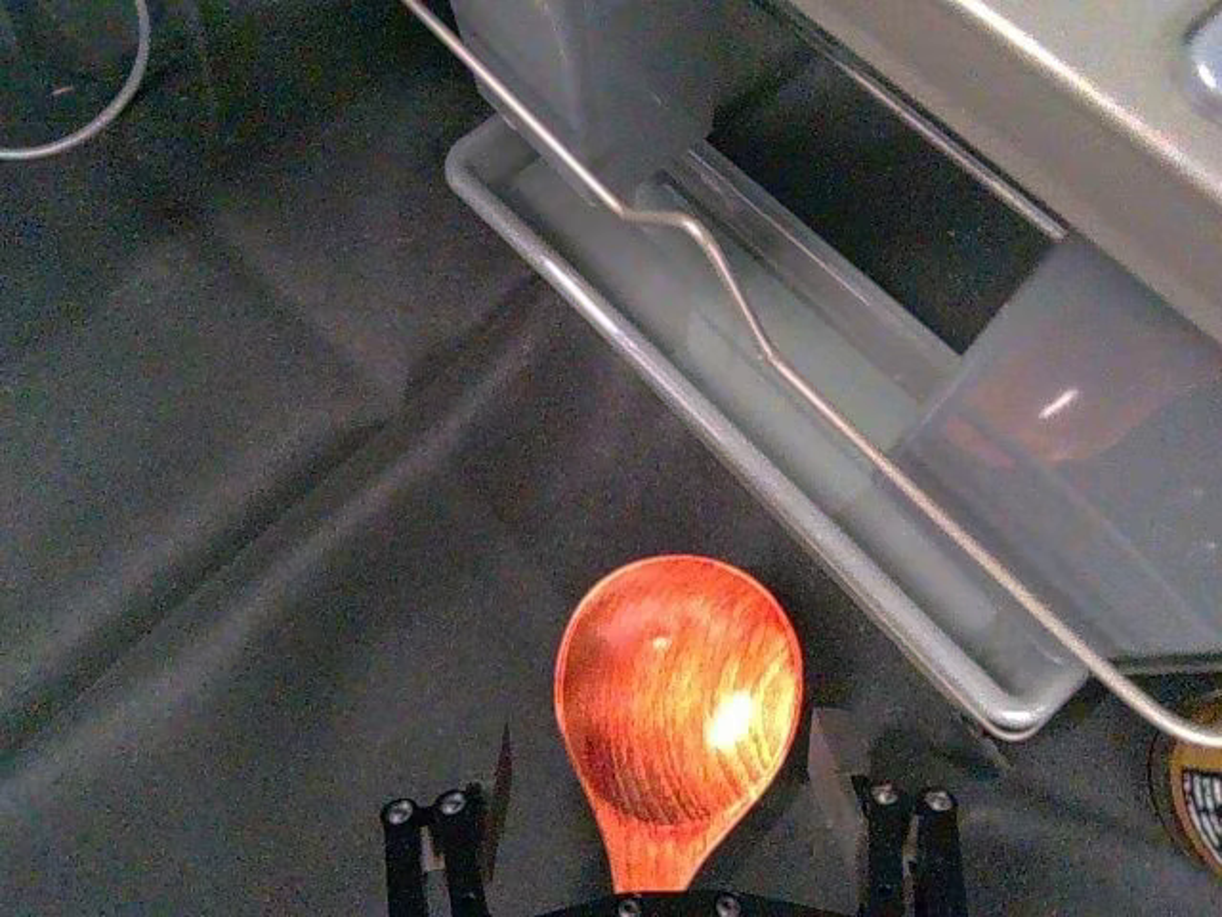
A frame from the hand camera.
### What width must the gripper clear to close on the wooden spoon? Report lengths in cm.
6.1

### Estimate depth: the wooden spoon. Report lengths in cm.
18.6

